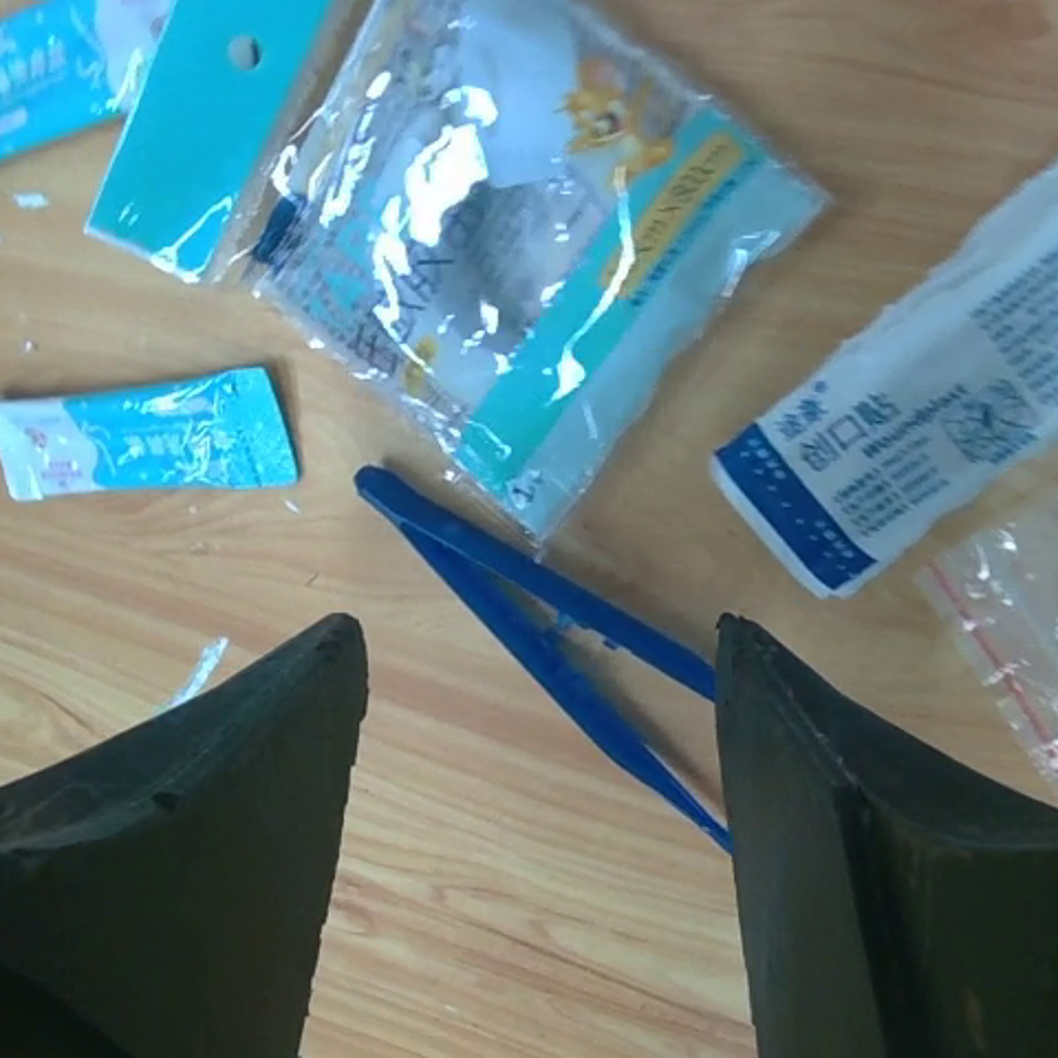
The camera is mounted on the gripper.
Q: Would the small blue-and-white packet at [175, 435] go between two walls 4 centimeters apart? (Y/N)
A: Y
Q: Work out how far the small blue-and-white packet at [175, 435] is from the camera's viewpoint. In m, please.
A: 0.188
